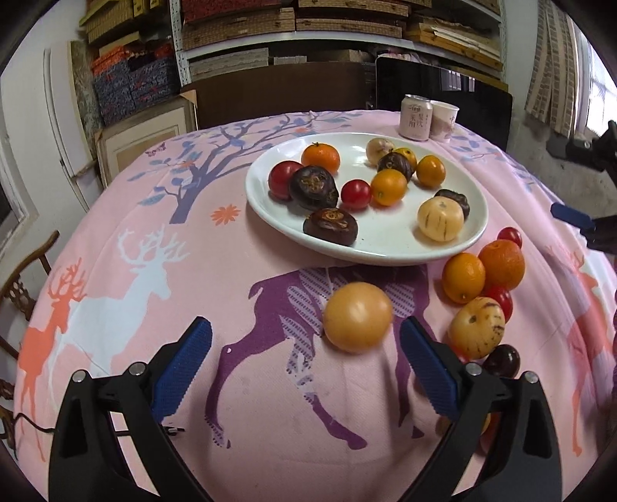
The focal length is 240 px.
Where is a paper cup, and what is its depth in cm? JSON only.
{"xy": [444, 112], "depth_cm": 35.4}
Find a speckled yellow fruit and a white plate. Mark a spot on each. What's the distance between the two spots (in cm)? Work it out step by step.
Speckled yellow fruit: at (358, 311), depth: about 12.4 cm
White plate: at (390, 238), depth: about 19.4 cm
Difference across the image: about 6.3 cm
Depth difference = 19.4 - 12.4 = 7.0 cm
Total distance = sqrt(difference across the image^2 + depth difference^2) = sqrt(6.3^2 + 7.0^2) = 9.4 cm
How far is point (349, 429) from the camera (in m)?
0.104
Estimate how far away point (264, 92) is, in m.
0.910
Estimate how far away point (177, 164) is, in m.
0.365
